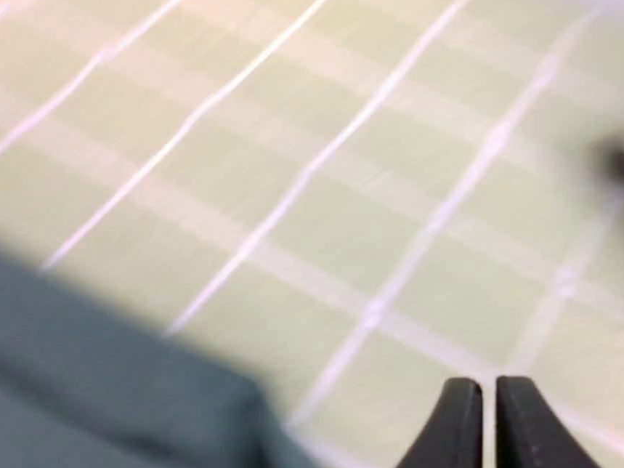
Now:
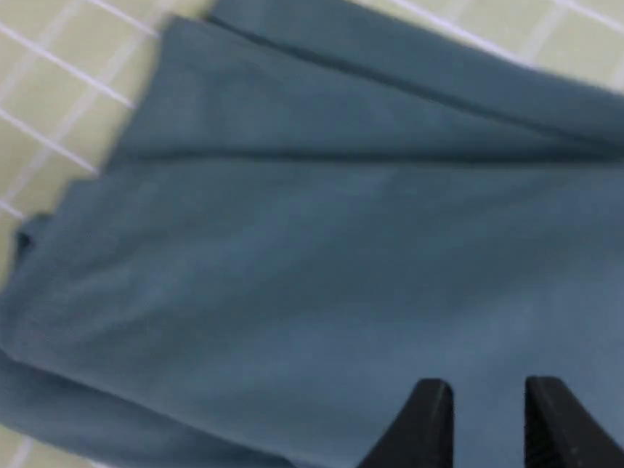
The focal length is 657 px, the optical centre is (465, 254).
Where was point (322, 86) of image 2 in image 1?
out of view
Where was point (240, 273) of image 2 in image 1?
out of view
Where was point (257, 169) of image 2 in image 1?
out of view
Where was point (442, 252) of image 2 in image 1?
out of view
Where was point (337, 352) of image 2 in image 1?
out of view
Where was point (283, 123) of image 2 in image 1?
out of view
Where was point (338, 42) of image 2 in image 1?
out of view
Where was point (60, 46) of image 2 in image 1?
out of view
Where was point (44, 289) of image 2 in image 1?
out of view
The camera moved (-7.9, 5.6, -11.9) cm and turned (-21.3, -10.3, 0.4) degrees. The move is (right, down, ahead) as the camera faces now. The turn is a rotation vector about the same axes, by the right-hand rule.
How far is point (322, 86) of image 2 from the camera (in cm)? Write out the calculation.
In image 1: out of view, so can't triangulate
Estimated depth ≈ 34.9 cm
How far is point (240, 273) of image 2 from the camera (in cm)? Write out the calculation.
In image 1: out of view, so can't triangulate
Estimated depth ≈ 30.6 cm
